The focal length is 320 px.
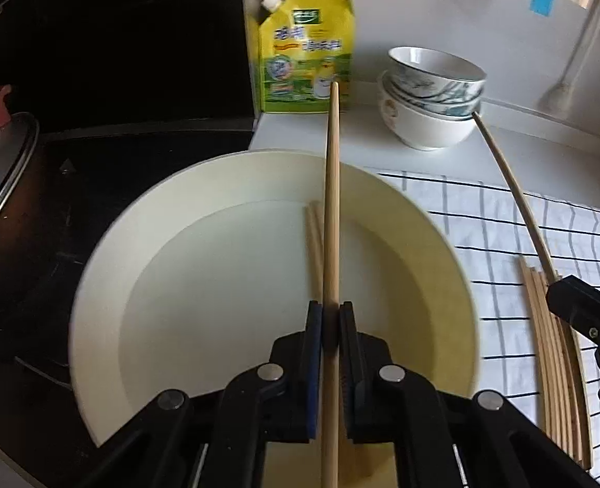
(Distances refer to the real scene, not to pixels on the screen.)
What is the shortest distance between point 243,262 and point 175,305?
69 millimetres

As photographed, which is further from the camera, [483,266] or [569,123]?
[569,123]

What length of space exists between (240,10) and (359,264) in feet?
0.970

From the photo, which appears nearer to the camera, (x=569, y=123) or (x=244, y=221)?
(x=244, y=221)

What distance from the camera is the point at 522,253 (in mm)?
293

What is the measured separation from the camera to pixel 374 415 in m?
0.069

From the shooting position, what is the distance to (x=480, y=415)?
5.9cm

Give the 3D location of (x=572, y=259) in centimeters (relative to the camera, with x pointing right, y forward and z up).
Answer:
(33.3, 28.5, -2.4)

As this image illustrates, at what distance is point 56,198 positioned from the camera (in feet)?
0.781

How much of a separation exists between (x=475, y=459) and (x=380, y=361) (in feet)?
0.135

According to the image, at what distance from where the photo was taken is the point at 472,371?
6.51 inches

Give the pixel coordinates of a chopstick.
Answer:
[332, 215]

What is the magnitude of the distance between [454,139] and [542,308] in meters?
0.220

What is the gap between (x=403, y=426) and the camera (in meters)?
0.060

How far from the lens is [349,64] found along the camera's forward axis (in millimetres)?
377

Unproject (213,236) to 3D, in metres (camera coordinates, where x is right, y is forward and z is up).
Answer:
(-0.080, 0.285, 0.006)

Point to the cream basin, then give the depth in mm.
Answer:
(164, 215), 266 mm

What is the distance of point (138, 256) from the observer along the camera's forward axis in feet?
0.850

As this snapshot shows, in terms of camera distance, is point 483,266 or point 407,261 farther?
point 483,266
